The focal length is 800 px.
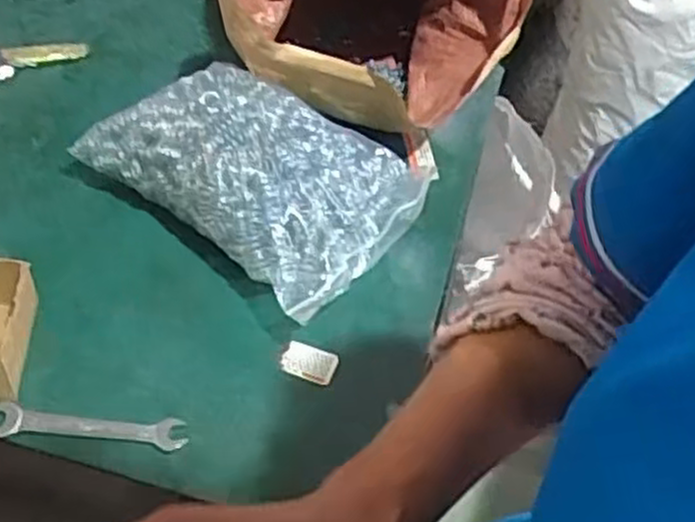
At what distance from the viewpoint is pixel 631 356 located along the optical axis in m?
0.232

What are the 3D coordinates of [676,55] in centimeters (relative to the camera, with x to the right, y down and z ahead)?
(59.2, -37.0, 142.8)

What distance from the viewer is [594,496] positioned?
219 millimetres

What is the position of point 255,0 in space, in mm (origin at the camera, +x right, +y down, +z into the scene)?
(-76, -216, 662)

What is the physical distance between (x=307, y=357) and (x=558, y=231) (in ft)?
1.000

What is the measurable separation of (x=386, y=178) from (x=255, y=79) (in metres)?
0.138

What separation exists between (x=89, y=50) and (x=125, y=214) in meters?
0.208

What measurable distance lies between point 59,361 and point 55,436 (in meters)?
0.059

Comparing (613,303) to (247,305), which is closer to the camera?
(613,303)

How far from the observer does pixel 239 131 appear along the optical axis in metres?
0.631

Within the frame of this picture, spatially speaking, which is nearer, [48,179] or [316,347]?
[316,347]

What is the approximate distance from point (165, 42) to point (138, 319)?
13.57 inches

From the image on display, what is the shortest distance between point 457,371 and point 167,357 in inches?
13.17

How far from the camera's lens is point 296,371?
2.012 feet

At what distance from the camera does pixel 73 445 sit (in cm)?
55.5

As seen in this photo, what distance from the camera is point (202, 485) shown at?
554mm

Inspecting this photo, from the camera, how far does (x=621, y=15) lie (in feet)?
5.005

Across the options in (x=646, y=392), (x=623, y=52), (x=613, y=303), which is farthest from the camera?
(x=623, y=52)

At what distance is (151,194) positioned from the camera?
2.177 feet

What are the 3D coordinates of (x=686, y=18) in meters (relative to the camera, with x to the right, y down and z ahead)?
(0.609, -0.436, 1.423)

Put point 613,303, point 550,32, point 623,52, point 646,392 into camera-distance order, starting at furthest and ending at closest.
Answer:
point 550,32
point 623,52
point 613,303
point 646,392

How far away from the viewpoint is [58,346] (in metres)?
0.598
